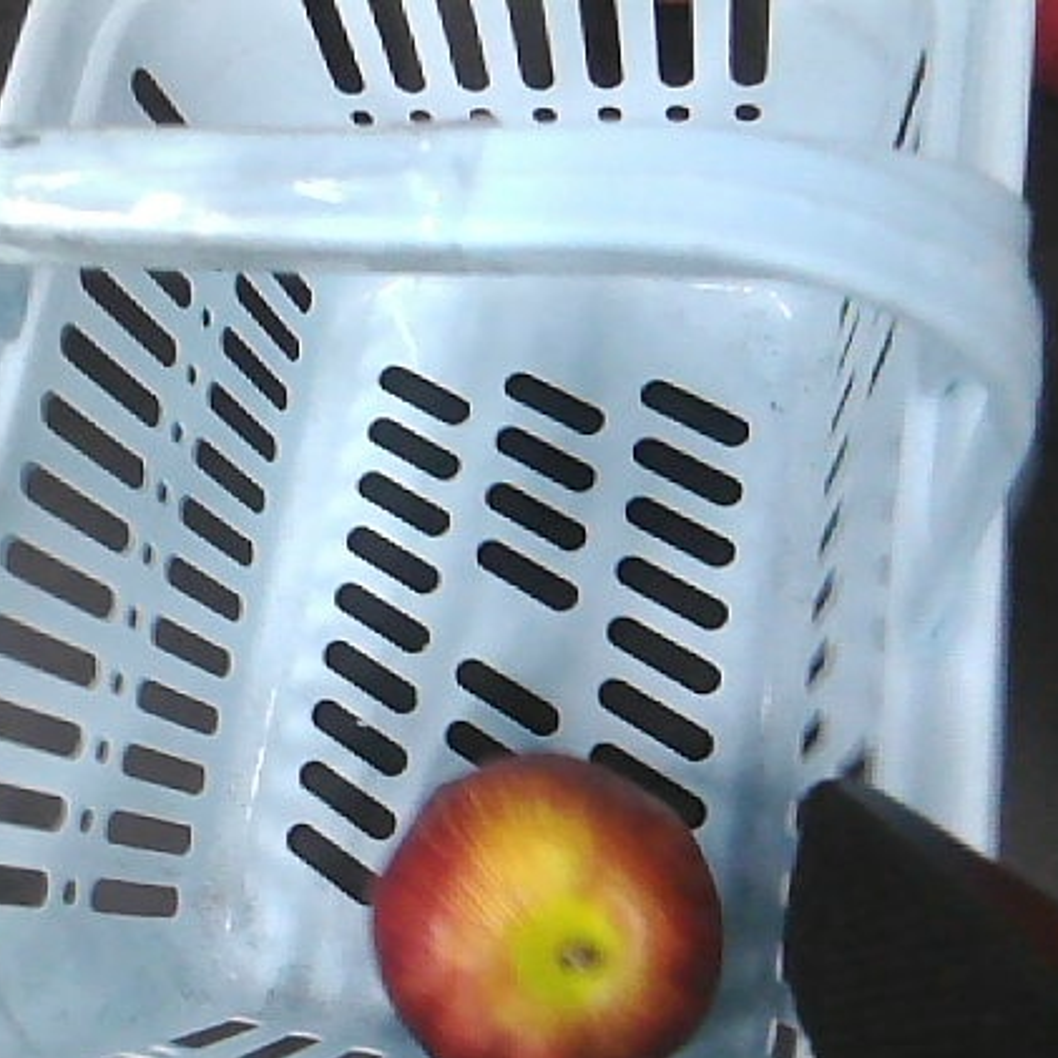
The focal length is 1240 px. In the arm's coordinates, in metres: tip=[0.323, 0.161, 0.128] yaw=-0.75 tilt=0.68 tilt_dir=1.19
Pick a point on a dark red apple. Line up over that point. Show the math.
Dark red apple: at (549, 941)
Going straight down, the gripper lands at: (537, 890)
Error right in the image ~ 0.002 m
Error up in the image ~ -0.010 m
Image right, in the arm's axes = (cos(yaw), sin(yaw)) = (cos(-0.75), sin(-0.75)) = (0.732, -0.682)
Image up, in the arm's axes = (-sin(yaw), cos(yaw)) = (0.682, 0.732)
Move = error right * image right + error up * image up = 0.002 * (0.732, -0.682) + (-0.010) * (0.682, 0.732) = (-0.005, -0.009) m
New position = tip + move = (0.323, 0.161) + (-0.005, -0.009) = (0.318, 0.152) m
Length of the move = sqrt((-0.005)**2 + (-0.009)**2) = 0.010 m
Lined up before the move (within 0.02 m)? 0.010 < 0.02, so yes
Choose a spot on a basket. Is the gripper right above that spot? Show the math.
Basket: at (425, 390)
Going straight down, the gripper lands at: (537, 890)
Error right in the image ~ -0.040 m
Error up in the image ~ 0.149 m
Image right, in the arm's axes = (cos(yaw), sin(yaw)) = (cos(-0.75), sin(-0.75)) = (0.732, -0.682)
Image up, in the arm's axes = (-sin(yaw), cos(yaw)) = (0.682, 0.732)
Move = error right * image right + error up * image up = -0.040 * (0.732, -0.682) + 0.149 * (0.682, 0.732) = (0.072, 0.136) m
New position = tip + move = (0.323, 0.161) + (0.072, 0.136) = (0.395, 0.297) m
Length of the move = sqrt(0.072**2 + 0.136**2) = 0.154 m
Lined up (within 0.02 m)? 0.154 >= 0.02, so no
